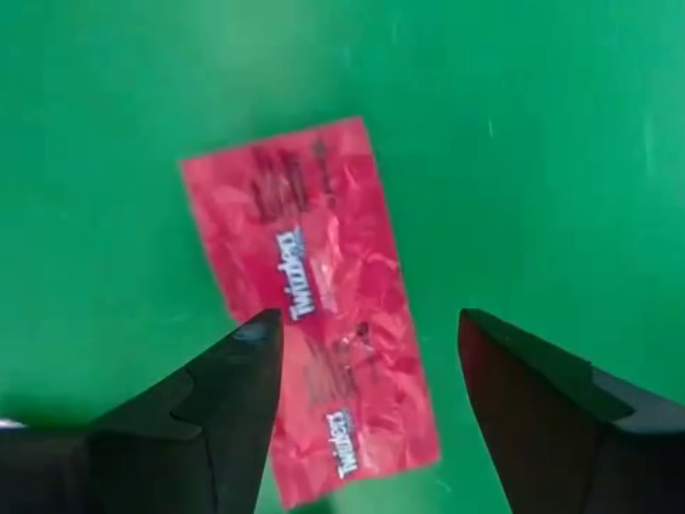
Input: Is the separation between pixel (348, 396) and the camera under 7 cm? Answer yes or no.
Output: No.
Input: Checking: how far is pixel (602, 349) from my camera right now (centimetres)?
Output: Looks like 14.7 cm.
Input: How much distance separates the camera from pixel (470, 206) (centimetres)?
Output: Its depth is about 13.7 cm.
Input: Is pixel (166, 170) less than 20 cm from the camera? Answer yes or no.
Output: Yes.
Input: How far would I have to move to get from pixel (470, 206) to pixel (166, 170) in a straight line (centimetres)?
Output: Best guess: 8.9 cm.
